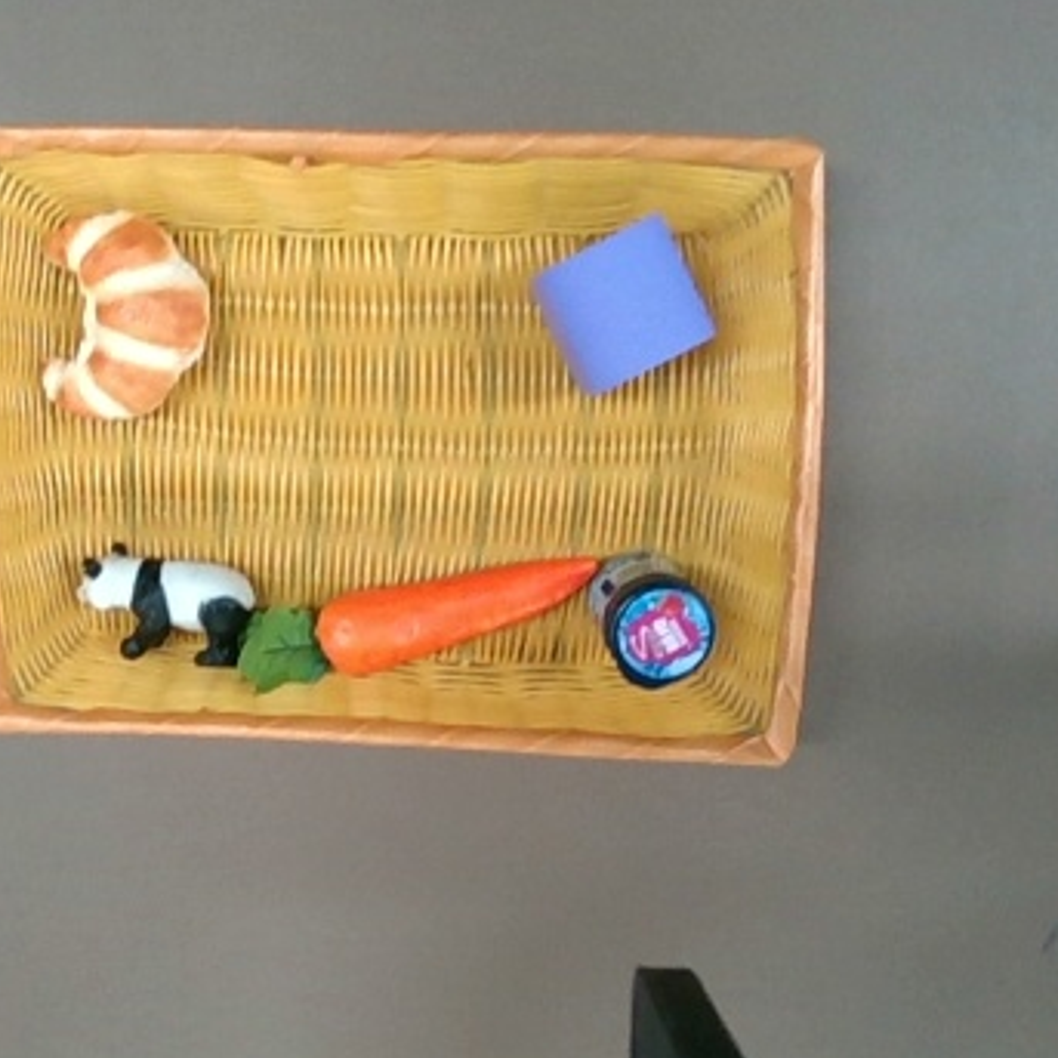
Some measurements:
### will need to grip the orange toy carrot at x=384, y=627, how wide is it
3.7 cm

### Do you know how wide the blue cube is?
6.2 cm

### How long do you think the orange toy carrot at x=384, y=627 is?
16.5 cm

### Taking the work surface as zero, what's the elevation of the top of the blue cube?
7.3 cm

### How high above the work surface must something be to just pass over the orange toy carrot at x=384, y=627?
4.1 cm

